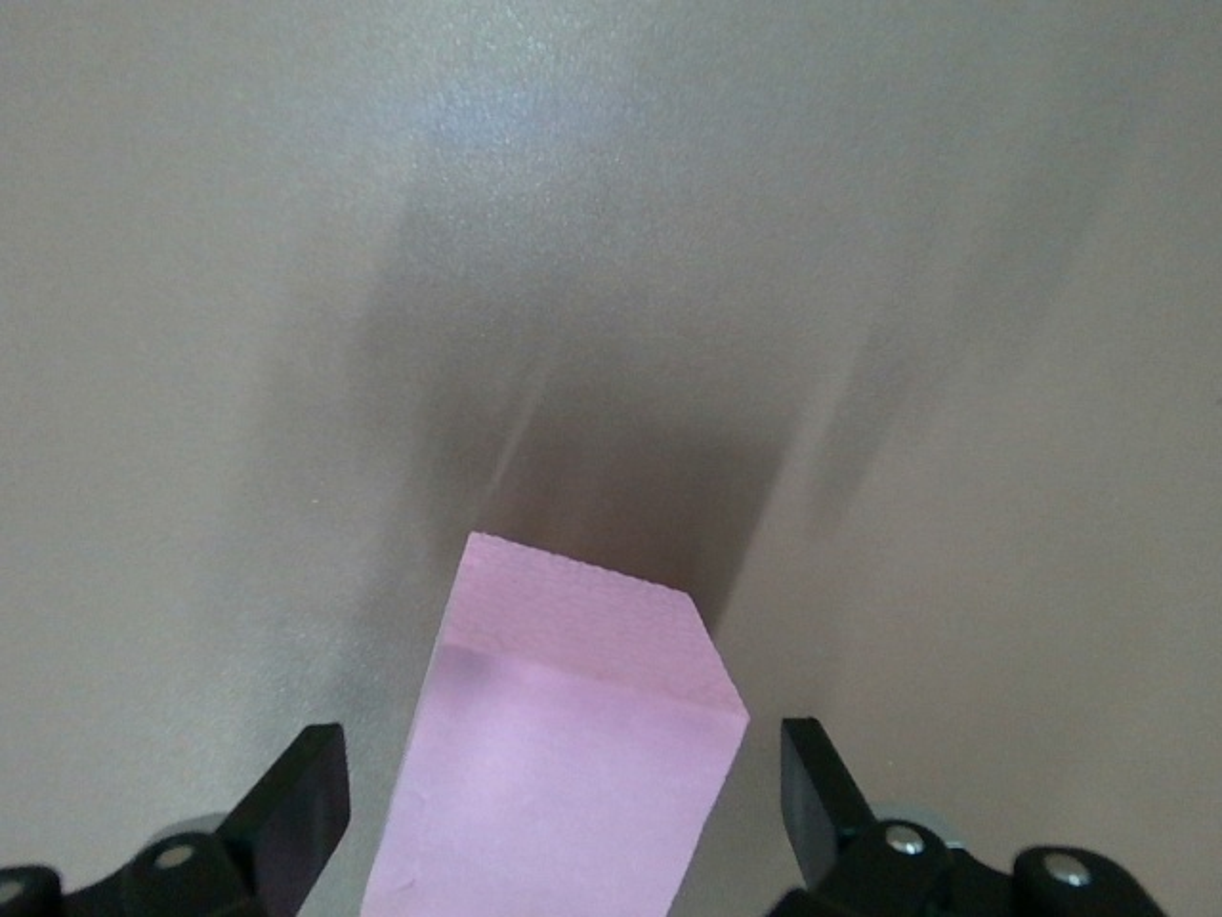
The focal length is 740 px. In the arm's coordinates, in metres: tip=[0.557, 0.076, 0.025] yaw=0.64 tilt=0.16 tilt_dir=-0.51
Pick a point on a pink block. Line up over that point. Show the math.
Pink block: pixel (579, 726)
Where the gripper would land: (567, 730)
Error right in the picture ≈ 0.002 m
Error up in the picture ≈ 0.023 m
Picture right, in the arm's axes = (cos(yaw), sin(yaw)) = (cos(0.64), sin(0.64)) = (0.802, 0.597)
Picture up, in the arm's axes = (-sin(yaw), cos(yaw)) = (-0.597, 0.802)
Move = error right × picture right + error up × picture up = 0.002 × (0.802, 0.597) + 0.023 × (-0.597, 0.802) = (-0.012, 0.020) m
New position = tip + move = (0.557, 0.076) + (-0.012, 0.020) = (0.545, 0.096) m
Length of the move = √((-0.012)² + 0.020²) = 0.023 m
Lined up to begin with (within 0.02 m)? 0.023 ≥ 0.02, so no
